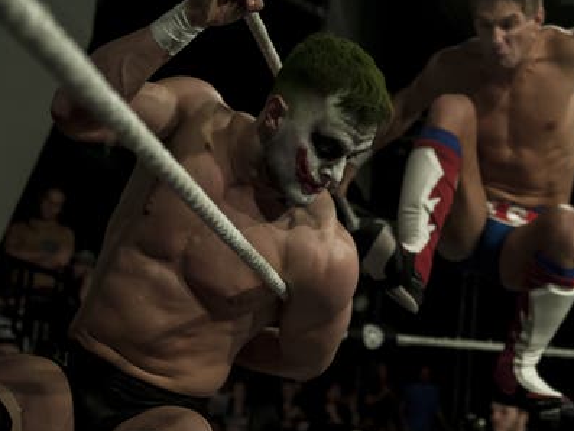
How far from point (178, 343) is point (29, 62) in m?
1.63

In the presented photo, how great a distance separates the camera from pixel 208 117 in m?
1.48

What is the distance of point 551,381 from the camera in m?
8.26

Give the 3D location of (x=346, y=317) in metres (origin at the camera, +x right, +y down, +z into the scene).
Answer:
(0.10, 0.18, 1.57)

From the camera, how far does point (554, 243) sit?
1986mm

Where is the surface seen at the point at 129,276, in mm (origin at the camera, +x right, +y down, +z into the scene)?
(-243, 95, 1417)

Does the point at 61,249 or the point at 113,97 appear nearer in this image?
the point at 113,97

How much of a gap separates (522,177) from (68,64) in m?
1.69

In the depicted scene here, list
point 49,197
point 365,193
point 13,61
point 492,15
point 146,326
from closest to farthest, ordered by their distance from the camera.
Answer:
1. point 146,326
2. point 492,15
3. point 13,61
4. point 49,197
5. point 365,193

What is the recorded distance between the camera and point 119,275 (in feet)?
4.66

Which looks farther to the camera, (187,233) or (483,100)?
(483,100)

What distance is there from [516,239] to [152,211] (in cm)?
99

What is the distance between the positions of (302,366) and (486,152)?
2.68 feet

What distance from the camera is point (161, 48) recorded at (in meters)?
1.27

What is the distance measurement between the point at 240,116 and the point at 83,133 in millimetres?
289

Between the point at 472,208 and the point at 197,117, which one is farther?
the point at 472,208

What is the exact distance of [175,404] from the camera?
4.68 feet

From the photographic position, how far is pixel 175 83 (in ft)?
4.90

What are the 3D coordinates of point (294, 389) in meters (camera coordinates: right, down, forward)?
(0.04, 1.02, 5.29)

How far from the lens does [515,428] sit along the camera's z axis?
3964mm

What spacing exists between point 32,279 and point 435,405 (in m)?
3.29

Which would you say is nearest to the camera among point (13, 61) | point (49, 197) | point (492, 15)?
point (492, 15)

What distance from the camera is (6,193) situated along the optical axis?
2826mm
